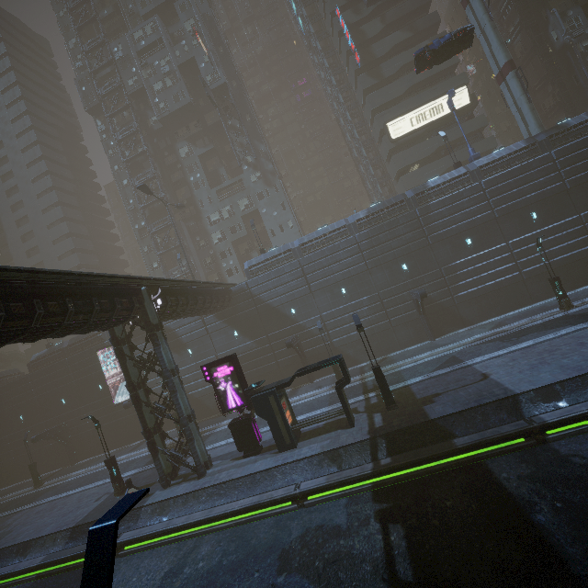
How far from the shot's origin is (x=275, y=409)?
16562mm

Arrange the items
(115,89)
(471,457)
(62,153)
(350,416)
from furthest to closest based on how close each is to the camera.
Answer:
(62,153), (115,89), (350,416), (471,457)

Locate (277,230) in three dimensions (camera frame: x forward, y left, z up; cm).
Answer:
(4475, 259, 972)

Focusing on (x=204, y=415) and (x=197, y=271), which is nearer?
(x=204, y=415)

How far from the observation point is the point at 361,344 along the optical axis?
28.8 metres

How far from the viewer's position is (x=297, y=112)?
227ft

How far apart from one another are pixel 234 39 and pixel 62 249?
209ft

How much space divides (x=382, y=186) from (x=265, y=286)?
2780 centimetres

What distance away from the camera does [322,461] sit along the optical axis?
14625 millimetres

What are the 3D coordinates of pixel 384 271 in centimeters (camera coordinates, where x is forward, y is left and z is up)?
(2841, -874, 217)

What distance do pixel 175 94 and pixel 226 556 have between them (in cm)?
5438

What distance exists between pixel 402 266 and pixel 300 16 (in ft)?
157

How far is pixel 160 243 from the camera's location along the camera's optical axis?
46.8m

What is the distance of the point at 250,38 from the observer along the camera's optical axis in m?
71.1

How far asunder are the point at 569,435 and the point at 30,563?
2666 cm

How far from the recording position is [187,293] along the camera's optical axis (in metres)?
22.6

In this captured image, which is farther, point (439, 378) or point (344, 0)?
point (344, 0)

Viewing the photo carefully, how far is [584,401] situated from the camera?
1147 cm

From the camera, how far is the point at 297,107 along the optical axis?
69188 mm

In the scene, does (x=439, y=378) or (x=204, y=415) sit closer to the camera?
(x=439, y=378)

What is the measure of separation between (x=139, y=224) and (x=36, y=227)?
20.7 m

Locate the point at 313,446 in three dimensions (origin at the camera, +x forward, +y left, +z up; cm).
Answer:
(1577, -106, -816)

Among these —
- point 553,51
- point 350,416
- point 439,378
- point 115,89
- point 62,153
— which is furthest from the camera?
point 62,153
